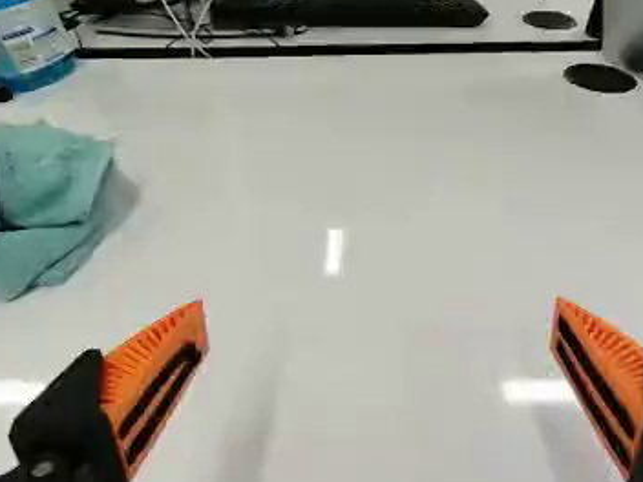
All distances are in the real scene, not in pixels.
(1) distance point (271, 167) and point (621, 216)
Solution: Just about 31.2 centimetres.
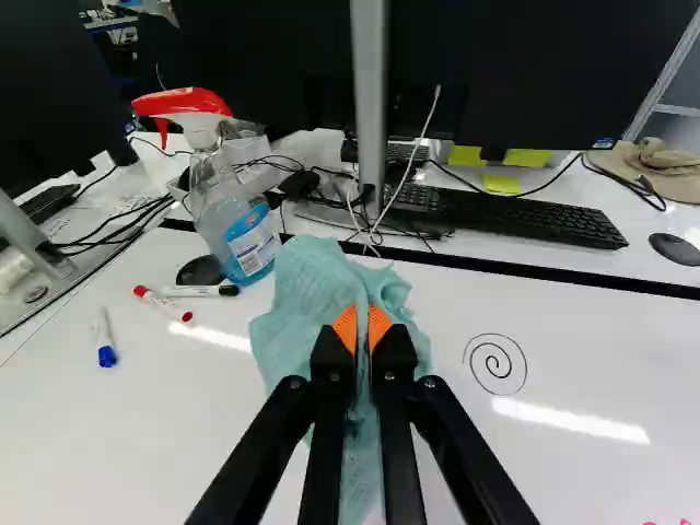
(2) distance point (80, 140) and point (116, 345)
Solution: Just about 43.8 centimetres.
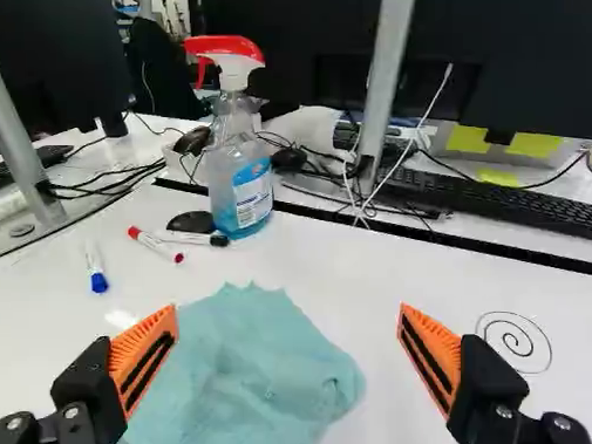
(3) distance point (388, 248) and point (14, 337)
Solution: Just about 49.3 centimetres.
